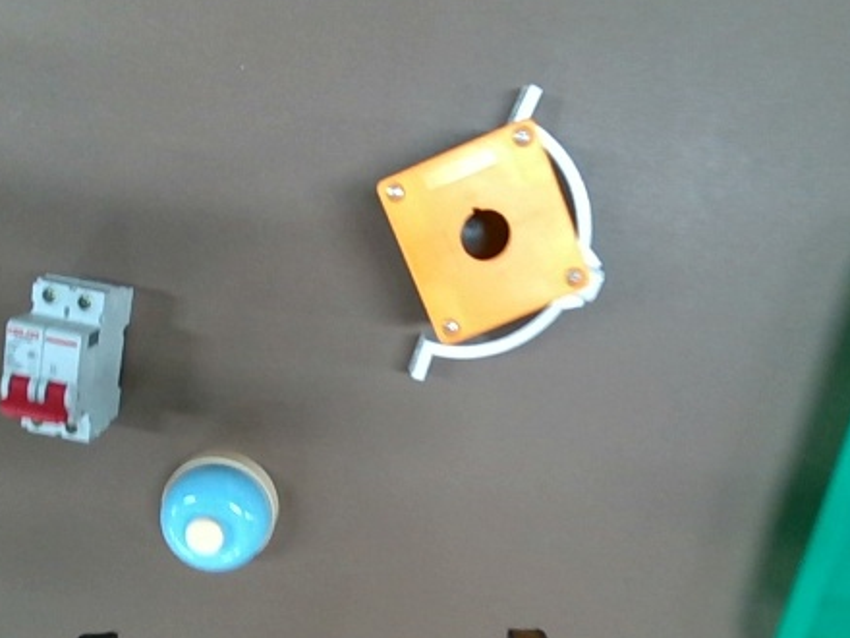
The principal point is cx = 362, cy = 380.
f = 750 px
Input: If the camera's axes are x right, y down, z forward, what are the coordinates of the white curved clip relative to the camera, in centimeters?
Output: (3.1, -1.4, 37.7)
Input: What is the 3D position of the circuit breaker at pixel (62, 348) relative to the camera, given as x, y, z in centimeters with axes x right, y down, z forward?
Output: (-13.7, -1.4, 34.2)
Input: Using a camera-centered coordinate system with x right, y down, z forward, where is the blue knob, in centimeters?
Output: (-7.2, 6.4, 39.0)
